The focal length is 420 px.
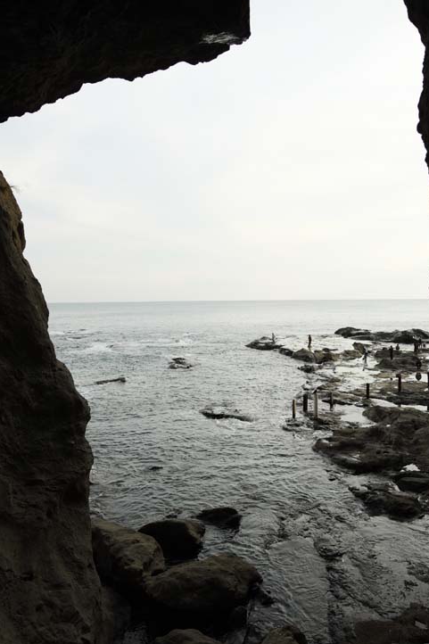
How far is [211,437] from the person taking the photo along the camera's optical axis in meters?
25.3

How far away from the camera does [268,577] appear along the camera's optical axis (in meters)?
11.4

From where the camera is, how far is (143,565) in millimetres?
10310

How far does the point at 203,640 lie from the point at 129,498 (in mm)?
9688

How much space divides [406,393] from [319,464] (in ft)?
52.6

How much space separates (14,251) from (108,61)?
3961mm

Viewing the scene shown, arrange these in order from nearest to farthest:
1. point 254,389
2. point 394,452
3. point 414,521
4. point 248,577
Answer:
point 248,577
point 414,521
point 394,452
point 254,389

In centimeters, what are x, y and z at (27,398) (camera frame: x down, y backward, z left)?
(145, -818, 349)

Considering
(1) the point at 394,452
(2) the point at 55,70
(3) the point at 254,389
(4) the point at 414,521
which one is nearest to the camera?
(2) the point at 55,70

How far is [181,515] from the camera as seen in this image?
15.5 m

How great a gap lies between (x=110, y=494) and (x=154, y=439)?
7.71 meters

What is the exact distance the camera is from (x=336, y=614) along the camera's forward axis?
991cm

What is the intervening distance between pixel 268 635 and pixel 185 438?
57.2 feet

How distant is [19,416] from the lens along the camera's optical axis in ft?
26.4

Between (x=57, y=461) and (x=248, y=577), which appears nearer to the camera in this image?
(x=57, y=461)

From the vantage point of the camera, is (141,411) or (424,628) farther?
(141,411)

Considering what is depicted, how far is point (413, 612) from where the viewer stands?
9.73 m

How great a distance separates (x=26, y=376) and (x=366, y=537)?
11.8 m

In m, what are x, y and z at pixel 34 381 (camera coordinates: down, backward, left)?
(1.16, -8.37, 3.44)

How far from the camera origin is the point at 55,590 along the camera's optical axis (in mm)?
7367

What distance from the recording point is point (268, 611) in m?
10.0

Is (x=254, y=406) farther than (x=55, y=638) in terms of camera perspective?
Yes

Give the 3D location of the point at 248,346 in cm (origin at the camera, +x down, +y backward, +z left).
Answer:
(430, -7133, -584)
